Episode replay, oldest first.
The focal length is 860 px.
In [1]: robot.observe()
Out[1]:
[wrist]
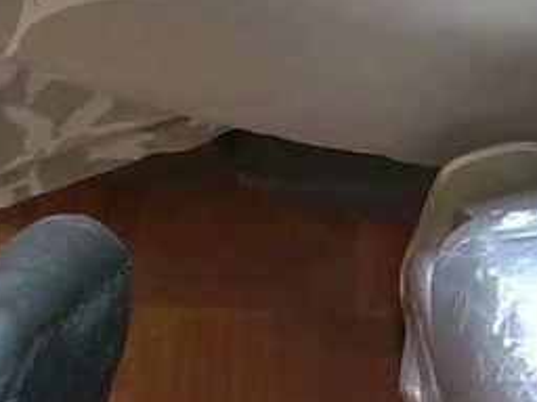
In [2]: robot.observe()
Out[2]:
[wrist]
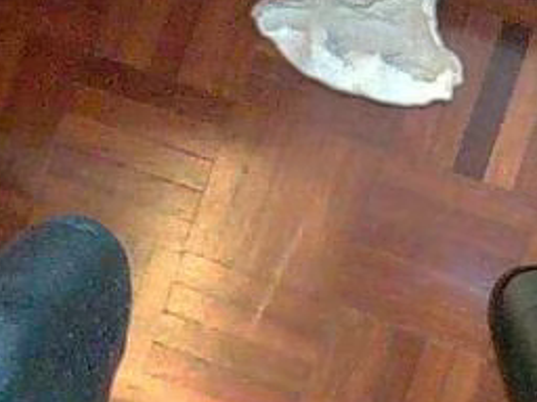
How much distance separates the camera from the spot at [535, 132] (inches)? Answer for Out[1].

9.9

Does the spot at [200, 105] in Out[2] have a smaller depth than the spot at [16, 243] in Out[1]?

Nope

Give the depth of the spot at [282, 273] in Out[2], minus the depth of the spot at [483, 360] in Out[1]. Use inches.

20.6

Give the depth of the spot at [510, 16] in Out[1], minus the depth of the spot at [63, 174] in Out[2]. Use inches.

-20.8

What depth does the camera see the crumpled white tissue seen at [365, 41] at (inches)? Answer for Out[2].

26.3

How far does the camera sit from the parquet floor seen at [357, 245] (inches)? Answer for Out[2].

26.7

